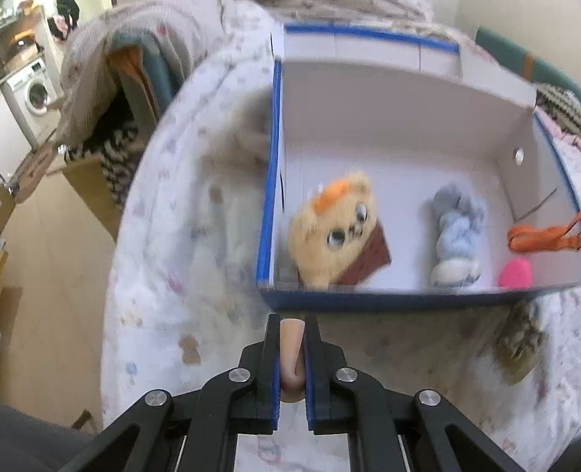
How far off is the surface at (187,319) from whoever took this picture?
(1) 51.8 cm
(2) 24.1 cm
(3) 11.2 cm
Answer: 2
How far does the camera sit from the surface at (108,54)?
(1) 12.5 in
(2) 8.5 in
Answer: 1
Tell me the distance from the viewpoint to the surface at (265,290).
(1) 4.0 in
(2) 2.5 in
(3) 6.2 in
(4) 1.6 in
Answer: 3
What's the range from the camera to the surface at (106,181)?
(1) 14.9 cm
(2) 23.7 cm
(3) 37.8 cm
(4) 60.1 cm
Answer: 4
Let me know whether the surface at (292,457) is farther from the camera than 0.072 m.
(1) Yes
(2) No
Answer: 1
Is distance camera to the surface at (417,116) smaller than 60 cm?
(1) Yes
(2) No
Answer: 1
